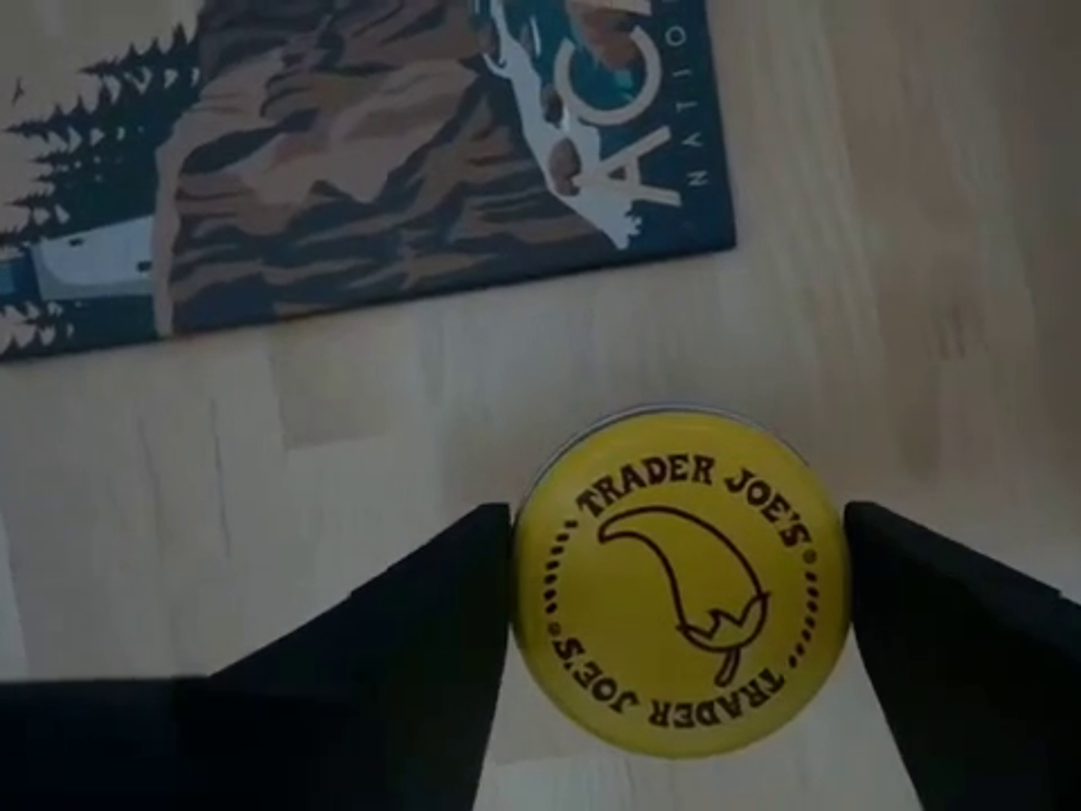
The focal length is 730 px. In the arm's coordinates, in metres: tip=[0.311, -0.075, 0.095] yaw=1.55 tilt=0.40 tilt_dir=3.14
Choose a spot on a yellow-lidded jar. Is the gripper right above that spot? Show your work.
Yellow-lidded jar: pixel (681, 580)
Going straight down, the gripper lands at: (679, 532)
Error right in the image ~ -0.001 m
Error up in the image ~ -0.004 m
Image right, in the arm's axes = (cos(yaw), sin(yaw)) = (cos(1.55), sin(1.55)) = (0.021, 1.000)
Image up, in the arm's axes = (-sin(yaw), cos(yaw)) = (-1.000, 0.021)
Move = error right * image right + error up * image up = -0.001 * (0.021, 1.000) + (-0.004) * (-1.000, 0.021) = (0.004, -0.001) m
Goal = tip + move = (0.311, -0.075) + (0.004, -0.001) = (0.315, -0.076) m
Distance to move = sqrt(0.004**2 + (-0.001)**2) = 0.004 m
Lined up (within 0.02 m)? 0.004 < 0.02, so yes
